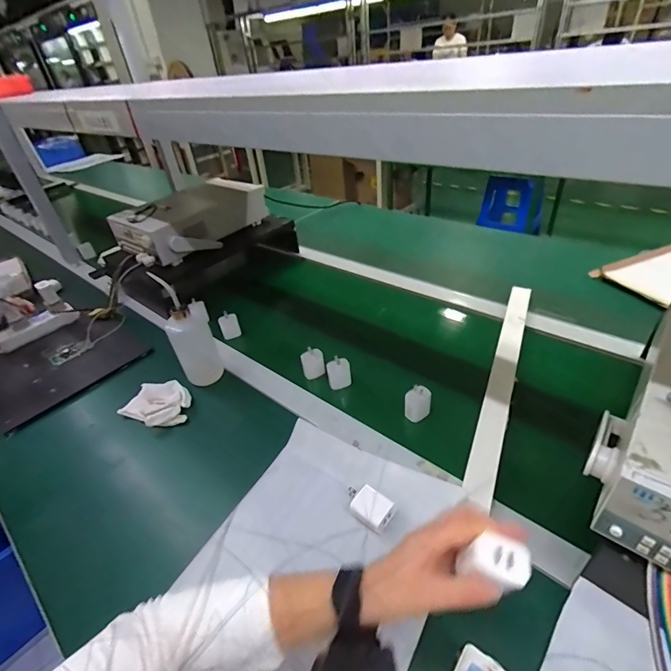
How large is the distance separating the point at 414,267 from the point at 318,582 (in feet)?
4.561

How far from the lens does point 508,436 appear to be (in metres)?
0.568

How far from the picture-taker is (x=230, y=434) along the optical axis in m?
0.665

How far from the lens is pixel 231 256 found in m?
1.034

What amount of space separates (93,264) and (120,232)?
11.19 inches

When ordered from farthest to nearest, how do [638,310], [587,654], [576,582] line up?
[638,310]
[576,582]
[587,654]

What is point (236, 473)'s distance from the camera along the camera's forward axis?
0.663 m

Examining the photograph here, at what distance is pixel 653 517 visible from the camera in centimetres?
31.1

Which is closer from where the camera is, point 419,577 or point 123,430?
point 419,577

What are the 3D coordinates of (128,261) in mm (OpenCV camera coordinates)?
(-514, -184, 950)

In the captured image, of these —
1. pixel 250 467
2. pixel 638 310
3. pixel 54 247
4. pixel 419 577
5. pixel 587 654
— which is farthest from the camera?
pixel 54 247

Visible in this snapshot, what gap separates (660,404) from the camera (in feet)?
1.163

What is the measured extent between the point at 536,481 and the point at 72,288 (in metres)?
1.250

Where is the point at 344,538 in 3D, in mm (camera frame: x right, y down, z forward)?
(11, 267, 501)

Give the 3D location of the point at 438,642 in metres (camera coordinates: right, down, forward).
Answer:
(0.105, 0.312, 0.390)

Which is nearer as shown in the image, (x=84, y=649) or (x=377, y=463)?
(x=84, y=649)

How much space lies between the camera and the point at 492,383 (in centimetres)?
65.1

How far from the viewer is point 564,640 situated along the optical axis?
1.228 ft

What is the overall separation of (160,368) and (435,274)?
1.180 metres

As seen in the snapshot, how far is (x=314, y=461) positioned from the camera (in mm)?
552

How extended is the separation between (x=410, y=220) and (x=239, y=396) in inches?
43.82

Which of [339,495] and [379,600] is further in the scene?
[339,495]

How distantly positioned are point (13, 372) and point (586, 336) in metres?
1.157
